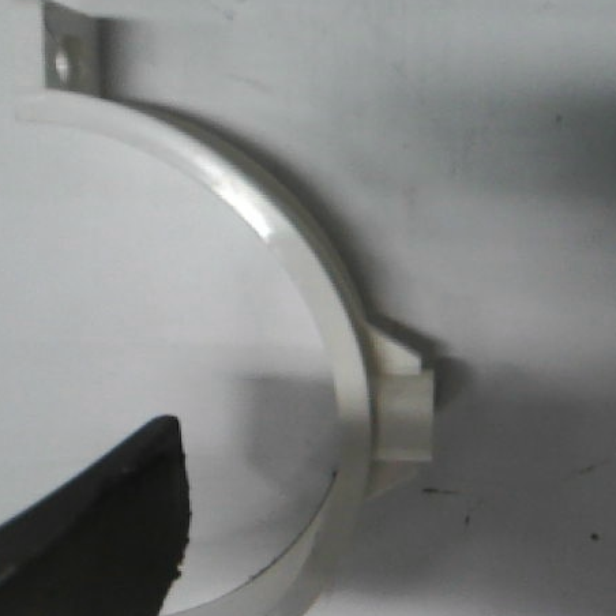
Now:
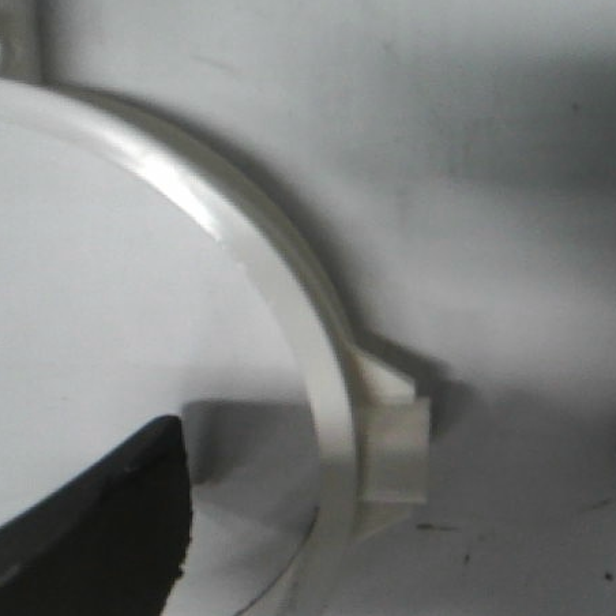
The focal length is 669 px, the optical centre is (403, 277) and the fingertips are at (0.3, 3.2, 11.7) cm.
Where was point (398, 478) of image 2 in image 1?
[406, 438]
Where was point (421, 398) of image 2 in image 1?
[426, 370]
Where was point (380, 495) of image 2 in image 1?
[390, 454]
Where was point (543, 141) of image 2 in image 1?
[532, 149]
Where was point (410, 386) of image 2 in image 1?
[417, 359]
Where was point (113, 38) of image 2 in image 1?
[163, 59]
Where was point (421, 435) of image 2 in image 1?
[426, 402]
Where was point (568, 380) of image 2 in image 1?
[558, 358]
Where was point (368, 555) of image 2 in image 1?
[379, 516]
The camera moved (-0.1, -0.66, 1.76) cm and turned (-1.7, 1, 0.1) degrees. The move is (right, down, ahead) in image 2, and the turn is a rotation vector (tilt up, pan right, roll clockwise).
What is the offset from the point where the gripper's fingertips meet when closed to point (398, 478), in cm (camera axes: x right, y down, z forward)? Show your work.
Match in image 1: (406, 438)
Lens distortion: small
With the camera's turn undone = (406, 438) rotated by (1.7, -1, -0.1) degrees = (395, 417)
Shift in y = 417 - 478 = -61 px
Pixels from centre = 417 - 277 = 140 px
Depth = (focal length × move down - pixels from centre × move ahead) / shift = (669 × (-0.66) - 140 × 1.76) / (-61) = (-441.54 - 246.4) / (-61) = -687.94 / (-61) = 11.3 cm
Right of the camera = (x - centre x) × depth / focal length = (398 - 403) × 11.3 / 669 = -0.1 cm
Down from the camera = (y - centre y) × depth / focal length = (478 - 277) × 11.3 / 669 = 3.4 cm
Offset = (right, down, depth) - fingertips = (-0.1, 3.4, 11.3) - (0.3, 3.2, 11.7) = (-0.4, 0.2, -0.4) cm
Between the fingers? yes
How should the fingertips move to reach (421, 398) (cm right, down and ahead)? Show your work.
Match in image 1: (426, 370)
Lens distortion: small
With the camera's turn undone = (426, 370) rotated by (1.7, -1, -0.1) degrees = (414, 350)
Shift in y = 350 - 398 = -48 px
Pixels from centre = 350 - 277 = 73 px
Depth = (focal length × move down - pixels from centre × move ahead) / shift = (669 × (-0.66) - 73 × 1.76) / (-48) = (-441.54 - 128.48) / (-48) = -570.02 / (-48) = 11.9 cm
Right of the camera = (x - centre x) × depth / focal length = (421 - 403) × 11.9 / 669 = 0.3 cm
Down from the camera = (y - centre y) × depth / focal length = (398 - 277) × 11.9 / 669 = 2.2 cm
Offset = (right, down, depth) - fingertips = (0.3, 2.2, 11.9) - (0.3, 3.2, 11.7) = (0.0, -1.0, 0.2) cm
Between the fingers? maybe
